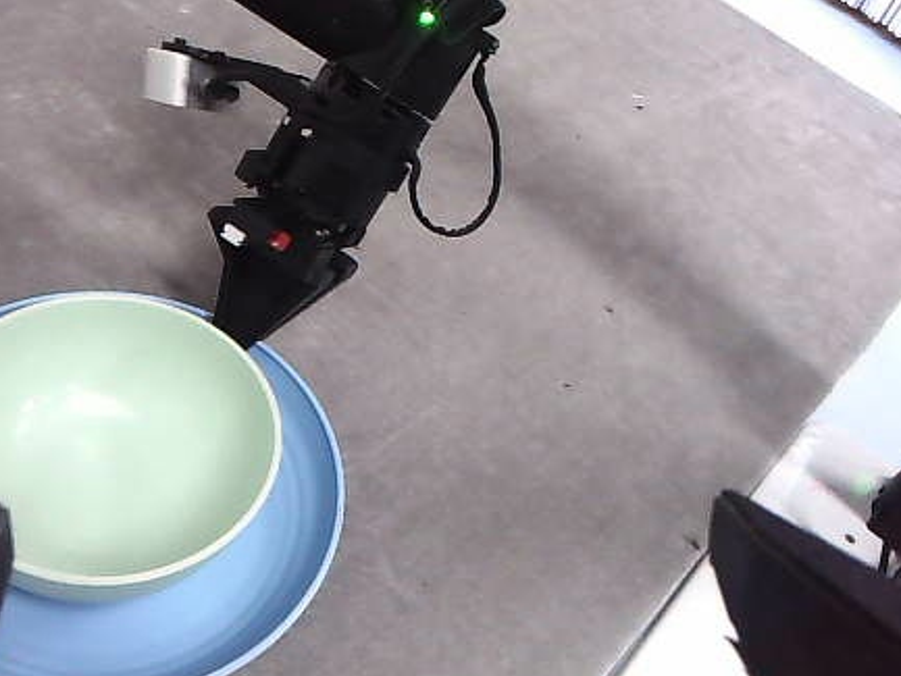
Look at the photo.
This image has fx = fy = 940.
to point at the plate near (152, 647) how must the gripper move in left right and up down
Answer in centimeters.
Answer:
left 8.4, then down 18.8
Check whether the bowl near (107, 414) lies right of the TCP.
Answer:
no
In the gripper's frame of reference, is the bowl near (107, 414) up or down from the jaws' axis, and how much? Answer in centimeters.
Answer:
down 13.1
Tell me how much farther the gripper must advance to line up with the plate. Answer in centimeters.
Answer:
19.5
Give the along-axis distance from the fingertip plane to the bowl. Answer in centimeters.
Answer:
28.1
